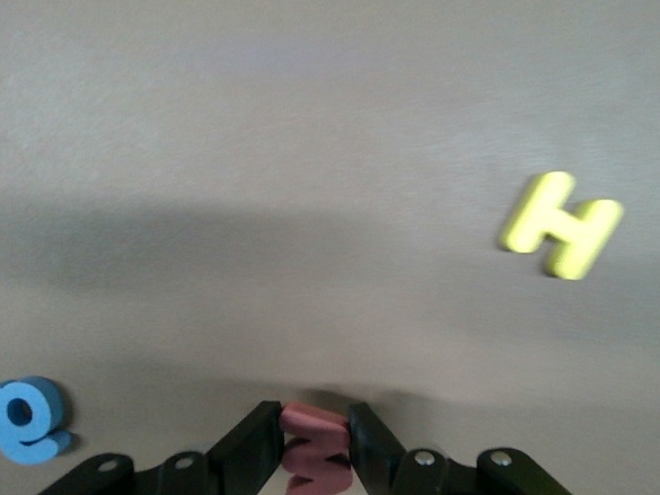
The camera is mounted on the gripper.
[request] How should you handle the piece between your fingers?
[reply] Keep a gentle, steady grip on its sides so that it doesn't twist or slip out.
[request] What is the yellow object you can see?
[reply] It is a piece shaped like the letter H.
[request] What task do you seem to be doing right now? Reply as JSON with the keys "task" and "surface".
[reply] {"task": "gripping or placing a character-shaped piece", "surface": "plain grey"}
[request] Tell me: the small red letter at column 316, row 454 or the blue letter at column 26, row 418, which is nearer the camera? Tell me briefly.
[reply] The small red letter, it seems.
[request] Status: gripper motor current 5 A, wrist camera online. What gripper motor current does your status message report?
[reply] The gripper motor current is reported as 5 A.
[request] Check: the point at column 202, row 245 nearer than 300 mm to camera?
[reply] Yes
